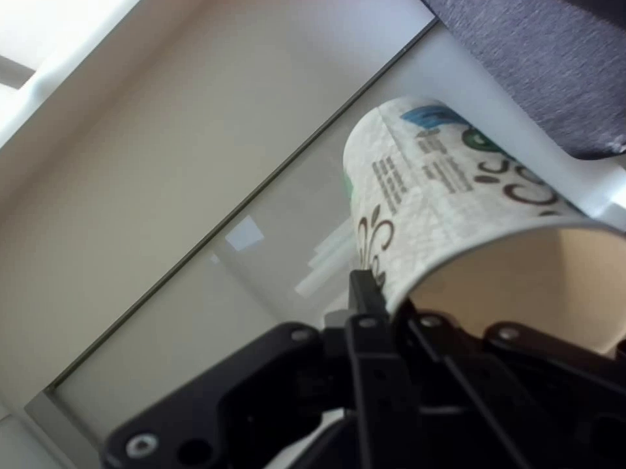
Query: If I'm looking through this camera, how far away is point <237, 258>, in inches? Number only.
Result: 57.7
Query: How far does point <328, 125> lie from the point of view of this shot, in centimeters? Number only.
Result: 144.2
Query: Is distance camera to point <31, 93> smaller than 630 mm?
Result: Nope.
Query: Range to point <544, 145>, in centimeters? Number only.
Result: 142.9
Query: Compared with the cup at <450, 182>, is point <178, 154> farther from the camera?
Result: Yep.
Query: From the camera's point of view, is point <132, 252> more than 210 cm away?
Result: Nope.
